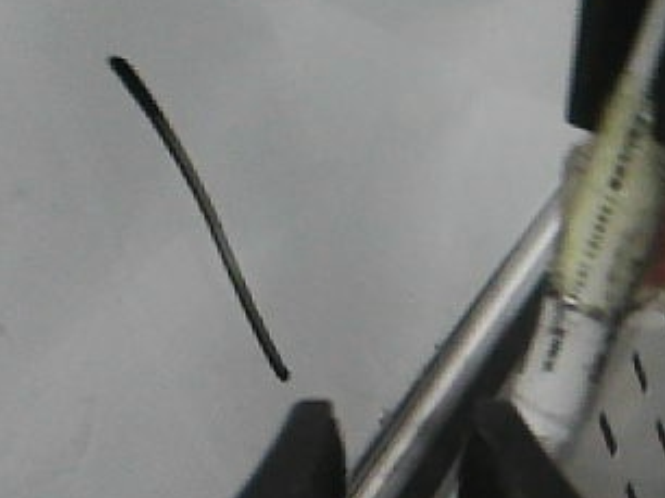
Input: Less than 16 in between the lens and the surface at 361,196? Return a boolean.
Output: True
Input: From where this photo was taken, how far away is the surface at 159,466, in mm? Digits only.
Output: 268
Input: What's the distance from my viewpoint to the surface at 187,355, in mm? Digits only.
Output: 273
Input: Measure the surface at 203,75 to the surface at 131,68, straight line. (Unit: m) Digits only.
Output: 0.022
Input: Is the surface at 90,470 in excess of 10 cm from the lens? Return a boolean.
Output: True
